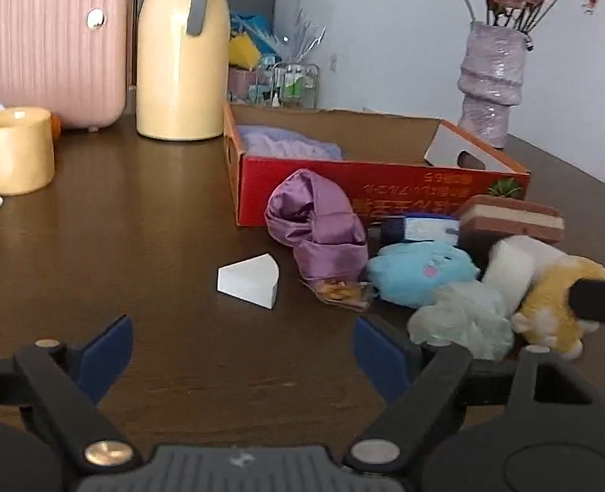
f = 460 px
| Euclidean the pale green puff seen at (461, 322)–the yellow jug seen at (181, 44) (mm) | 513 |
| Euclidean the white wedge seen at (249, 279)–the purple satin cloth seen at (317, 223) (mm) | 64 |
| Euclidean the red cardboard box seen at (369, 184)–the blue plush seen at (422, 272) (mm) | 130 |
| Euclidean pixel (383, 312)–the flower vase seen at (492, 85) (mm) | 653 |
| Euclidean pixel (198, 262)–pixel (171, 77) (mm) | 347 |
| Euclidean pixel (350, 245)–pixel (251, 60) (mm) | 2578 |
